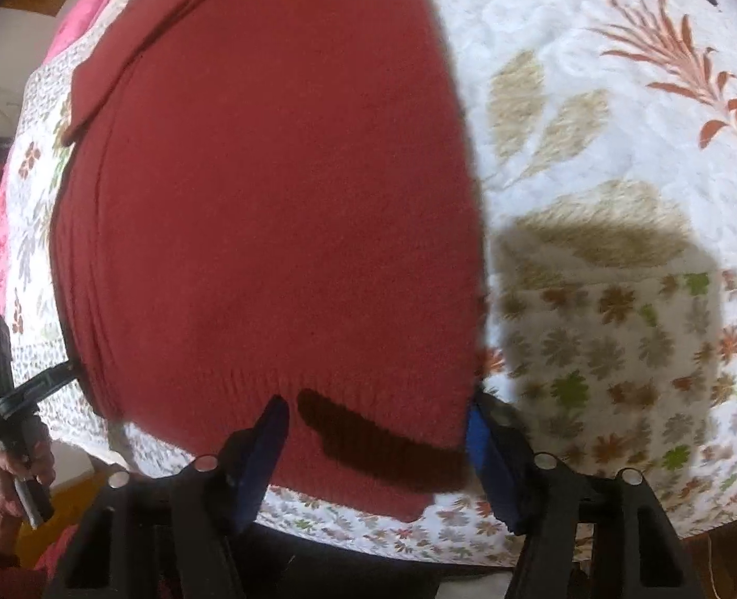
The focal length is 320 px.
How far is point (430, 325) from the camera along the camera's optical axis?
0.377ft

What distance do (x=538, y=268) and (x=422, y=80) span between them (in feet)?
0.264

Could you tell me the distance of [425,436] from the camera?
0.121 metres

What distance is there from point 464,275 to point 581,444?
88 mm

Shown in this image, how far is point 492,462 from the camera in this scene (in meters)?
0.083

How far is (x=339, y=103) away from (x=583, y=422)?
0.158 meters

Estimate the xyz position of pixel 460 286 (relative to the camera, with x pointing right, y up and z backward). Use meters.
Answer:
(0.032, 0.005, -0.110)

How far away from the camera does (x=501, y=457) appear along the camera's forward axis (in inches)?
3.04

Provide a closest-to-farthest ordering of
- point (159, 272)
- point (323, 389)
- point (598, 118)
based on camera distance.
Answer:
point (598, 118) → point (323, 389) → point (159, 272)

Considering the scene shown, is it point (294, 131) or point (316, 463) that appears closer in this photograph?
point (294, 131)

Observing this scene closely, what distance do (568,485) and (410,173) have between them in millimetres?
109

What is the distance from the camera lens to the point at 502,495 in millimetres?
72

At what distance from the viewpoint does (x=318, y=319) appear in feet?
0.422

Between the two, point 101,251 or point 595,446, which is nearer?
point 595,446

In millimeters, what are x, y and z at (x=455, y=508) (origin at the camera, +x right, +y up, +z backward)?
(40, -96, -122)

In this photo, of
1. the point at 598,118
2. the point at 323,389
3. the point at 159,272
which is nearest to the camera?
the point at 598,118

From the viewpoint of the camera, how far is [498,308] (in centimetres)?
11.1

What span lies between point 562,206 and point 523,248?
2.2cm

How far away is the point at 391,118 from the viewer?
0.340ft

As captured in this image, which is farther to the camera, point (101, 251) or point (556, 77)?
point (101, 251)

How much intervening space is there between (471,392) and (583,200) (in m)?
0.083

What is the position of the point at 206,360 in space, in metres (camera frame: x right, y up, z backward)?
(-0.087, -0.032, -0.155)

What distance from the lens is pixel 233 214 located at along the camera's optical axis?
13.3 cm
